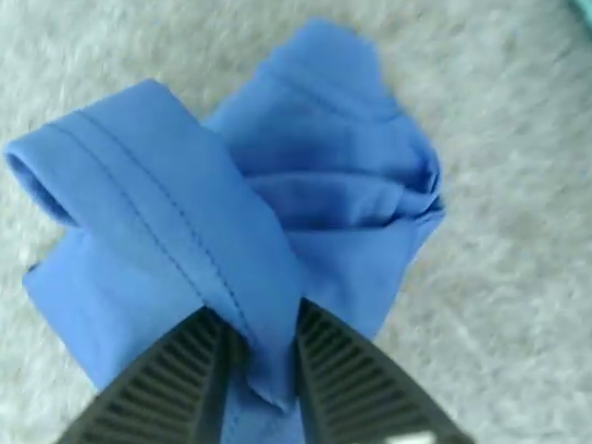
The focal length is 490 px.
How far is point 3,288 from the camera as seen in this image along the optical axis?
221mm

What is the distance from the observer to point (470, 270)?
210mm

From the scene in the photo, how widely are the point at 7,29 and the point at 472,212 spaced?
0.722 ft

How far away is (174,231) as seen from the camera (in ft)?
0.366

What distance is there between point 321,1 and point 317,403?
173 millimetres

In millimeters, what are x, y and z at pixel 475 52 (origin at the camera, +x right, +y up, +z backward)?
(75, 71, -208)

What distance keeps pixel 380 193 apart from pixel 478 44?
84mm

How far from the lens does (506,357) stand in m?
0.210

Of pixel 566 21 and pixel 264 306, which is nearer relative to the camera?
pixel 264 306

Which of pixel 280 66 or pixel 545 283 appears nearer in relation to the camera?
pixel 280 66

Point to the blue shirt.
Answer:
(324, 176)

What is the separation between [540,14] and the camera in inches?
8.09

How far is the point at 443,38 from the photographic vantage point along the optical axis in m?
0.208

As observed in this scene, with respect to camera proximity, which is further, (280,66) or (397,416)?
(280,66)

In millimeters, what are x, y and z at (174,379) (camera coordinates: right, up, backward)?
(-24, -31, -96)

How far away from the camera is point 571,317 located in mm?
208

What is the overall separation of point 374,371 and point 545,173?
5.84 inches

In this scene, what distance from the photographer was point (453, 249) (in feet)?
0.690

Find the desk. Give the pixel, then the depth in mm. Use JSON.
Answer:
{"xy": [519, 284], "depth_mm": 209}
